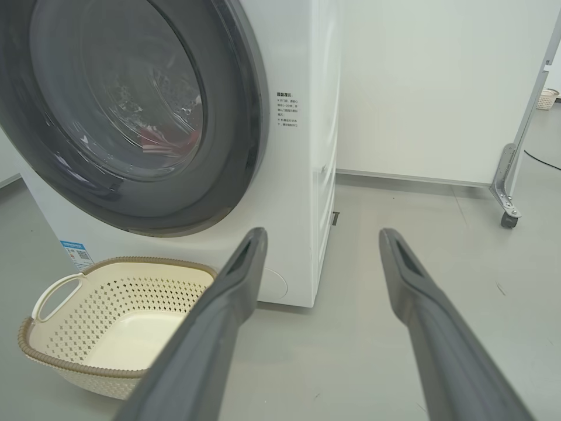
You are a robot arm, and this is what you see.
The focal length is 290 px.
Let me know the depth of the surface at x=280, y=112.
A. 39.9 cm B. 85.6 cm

A. 39.9 cm

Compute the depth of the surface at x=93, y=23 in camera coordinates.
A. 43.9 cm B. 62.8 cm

A. 43.9 cm

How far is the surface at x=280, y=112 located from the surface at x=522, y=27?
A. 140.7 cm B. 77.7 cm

B. 77.7 cm

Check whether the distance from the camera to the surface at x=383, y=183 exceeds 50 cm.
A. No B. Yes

B. Yes

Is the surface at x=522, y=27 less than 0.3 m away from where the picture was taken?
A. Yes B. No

B. No

